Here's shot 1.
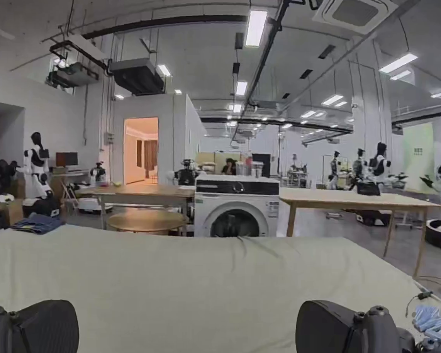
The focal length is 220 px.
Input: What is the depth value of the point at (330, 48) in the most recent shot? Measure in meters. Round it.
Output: 6.4
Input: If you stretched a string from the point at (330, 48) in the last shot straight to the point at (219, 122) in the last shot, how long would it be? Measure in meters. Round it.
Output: 5.0
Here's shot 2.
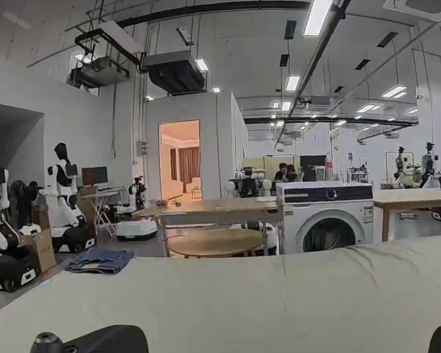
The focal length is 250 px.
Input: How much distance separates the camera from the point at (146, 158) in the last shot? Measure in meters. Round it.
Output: 6.7
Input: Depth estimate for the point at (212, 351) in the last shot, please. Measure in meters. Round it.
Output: 0.5
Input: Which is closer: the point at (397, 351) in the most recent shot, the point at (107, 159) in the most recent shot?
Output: point at (397, 351) in the most recent shot
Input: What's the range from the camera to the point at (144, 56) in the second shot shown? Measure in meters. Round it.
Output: 5.7
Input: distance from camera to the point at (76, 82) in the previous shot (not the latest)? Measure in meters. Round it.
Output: 5.0
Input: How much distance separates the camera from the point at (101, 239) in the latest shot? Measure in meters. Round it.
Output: 4.0
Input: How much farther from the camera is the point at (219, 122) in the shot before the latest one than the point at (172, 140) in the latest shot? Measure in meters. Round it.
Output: 1.2
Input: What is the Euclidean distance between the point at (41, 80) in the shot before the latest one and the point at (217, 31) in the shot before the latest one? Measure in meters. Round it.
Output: 5.4
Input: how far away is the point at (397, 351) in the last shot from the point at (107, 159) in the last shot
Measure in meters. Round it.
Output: 6.6
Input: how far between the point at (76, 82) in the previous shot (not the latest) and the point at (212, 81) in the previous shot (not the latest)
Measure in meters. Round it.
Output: 5.3
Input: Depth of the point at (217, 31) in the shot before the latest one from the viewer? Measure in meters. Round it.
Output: 6.1
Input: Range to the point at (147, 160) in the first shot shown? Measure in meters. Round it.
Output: 6.7
